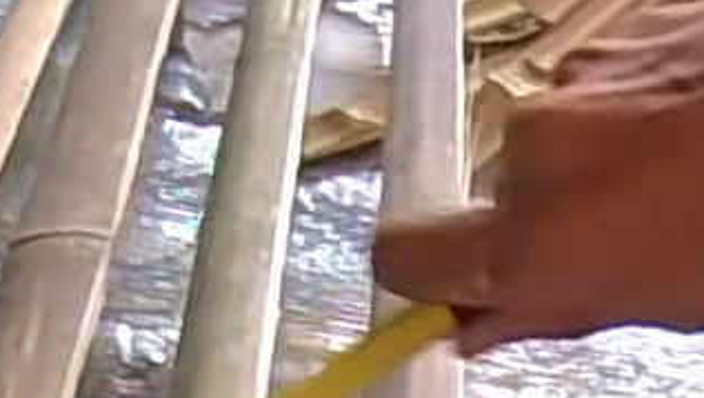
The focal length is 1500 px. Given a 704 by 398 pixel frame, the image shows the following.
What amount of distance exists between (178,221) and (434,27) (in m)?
0.15

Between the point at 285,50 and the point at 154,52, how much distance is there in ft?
0.29

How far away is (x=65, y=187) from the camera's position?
2.200 feet

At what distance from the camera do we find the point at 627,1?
749 millimetres

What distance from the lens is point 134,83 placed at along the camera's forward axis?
2.429 ft

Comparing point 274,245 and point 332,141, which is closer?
point 274,245

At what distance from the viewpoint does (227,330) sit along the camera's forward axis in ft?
1.86

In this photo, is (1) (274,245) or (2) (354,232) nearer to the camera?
(1) (274,245)

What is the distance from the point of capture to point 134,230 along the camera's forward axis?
2.353 feet

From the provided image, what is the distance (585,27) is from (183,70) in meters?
0.21

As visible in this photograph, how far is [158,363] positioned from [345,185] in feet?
0.41

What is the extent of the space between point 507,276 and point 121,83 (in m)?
0.42

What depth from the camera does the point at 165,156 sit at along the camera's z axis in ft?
2.46

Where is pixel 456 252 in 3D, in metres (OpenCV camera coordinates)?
(0.025, 0.013, 0.365)

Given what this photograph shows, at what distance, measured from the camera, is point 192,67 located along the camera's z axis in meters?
0.79

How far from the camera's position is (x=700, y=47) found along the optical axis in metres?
0.35

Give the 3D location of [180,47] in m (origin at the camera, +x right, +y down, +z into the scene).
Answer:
(-0.088, -0.079, 0.800)

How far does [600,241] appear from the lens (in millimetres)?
350

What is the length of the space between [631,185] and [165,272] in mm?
385

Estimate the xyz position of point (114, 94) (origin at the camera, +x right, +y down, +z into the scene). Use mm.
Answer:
(-112, -50, 732)
